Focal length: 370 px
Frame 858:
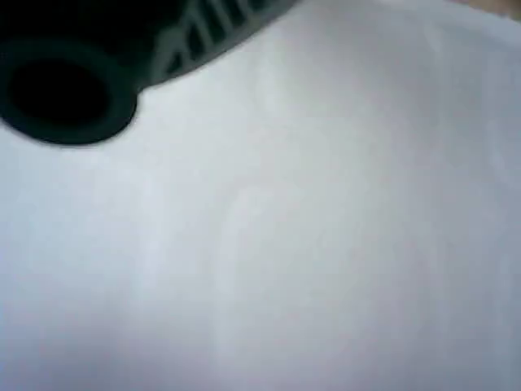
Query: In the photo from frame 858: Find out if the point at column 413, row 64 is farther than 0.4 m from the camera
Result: No.
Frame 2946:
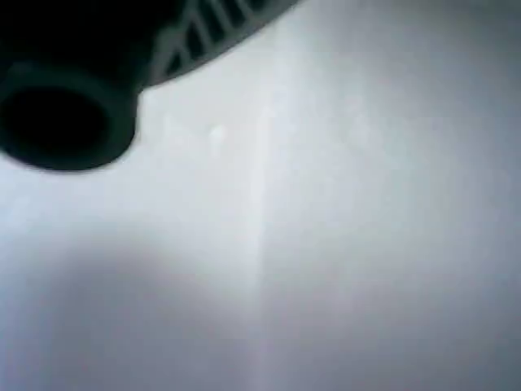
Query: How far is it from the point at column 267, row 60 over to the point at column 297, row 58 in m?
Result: 0.013 m.
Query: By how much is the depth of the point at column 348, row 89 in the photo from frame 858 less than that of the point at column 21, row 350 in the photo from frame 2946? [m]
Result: 0.047 m.
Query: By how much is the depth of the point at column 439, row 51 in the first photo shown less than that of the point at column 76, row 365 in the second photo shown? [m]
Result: 0.061 m.
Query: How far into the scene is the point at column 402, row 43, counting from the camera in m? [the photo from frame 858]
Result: 0.166 m.
